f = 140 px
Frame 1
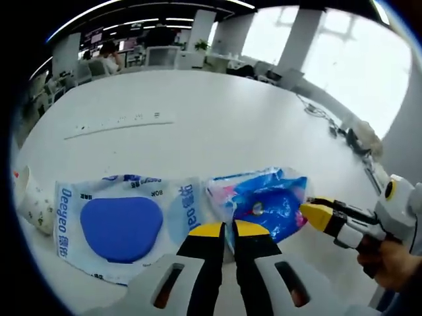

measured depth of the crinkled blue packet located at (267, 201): 162 millimeters
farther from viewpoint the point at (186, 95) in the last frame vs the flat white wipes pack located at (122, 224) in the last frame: the point at (186, 95) in the last frame
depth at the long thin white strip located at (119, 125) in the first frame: 223 millimeters
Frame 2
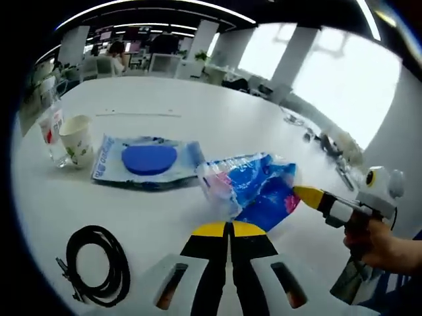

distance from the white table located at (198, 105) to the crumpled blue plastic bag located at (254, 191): 461 millimeters
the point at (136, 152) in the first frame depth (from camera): 189 millimeters
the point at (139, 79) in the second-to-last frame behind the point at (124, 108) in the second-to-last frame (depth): 180 millimeters
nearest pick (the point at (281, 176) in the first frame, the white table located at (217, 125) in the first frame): the point at (281, 176) in the first frame
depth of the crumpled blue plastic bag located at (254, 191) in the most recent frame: 153 millimeters
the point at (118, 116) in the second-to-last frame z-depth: 243 millimeters
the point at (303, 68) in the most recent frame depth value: 1854 millimeters
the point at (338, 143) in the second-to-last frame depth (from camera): 475 millimeters
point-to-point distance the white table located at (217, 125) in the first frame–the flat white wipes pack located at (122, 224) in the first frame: 253 millimeters
